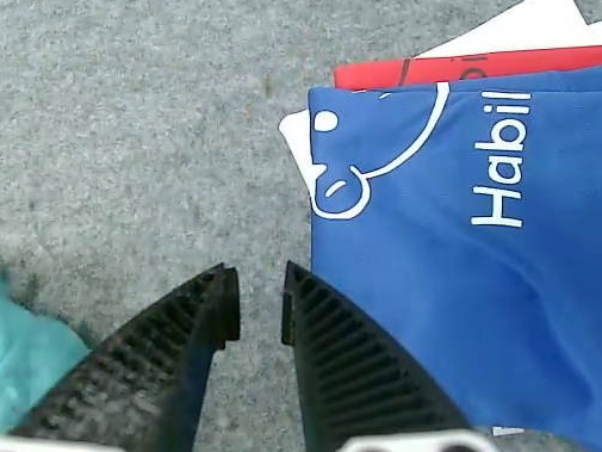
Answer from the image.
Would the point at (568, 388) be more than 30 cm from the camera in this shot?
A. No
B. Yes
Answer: A
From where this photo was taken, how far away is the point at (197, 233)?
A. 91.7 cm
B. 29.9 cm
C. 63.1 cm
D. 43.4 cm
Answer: B
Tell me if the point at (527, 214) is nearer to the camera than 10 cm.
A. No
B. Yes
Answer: A
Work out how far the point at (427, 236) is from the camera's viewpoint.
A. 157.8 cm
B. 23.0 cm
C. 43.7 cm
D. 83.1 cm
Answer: B
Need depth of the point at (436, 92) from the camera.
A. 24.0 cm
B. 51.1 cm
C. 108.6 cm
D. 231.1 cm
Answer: A
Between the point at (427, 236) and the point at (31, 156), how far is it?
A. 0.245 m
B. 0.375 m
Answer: A
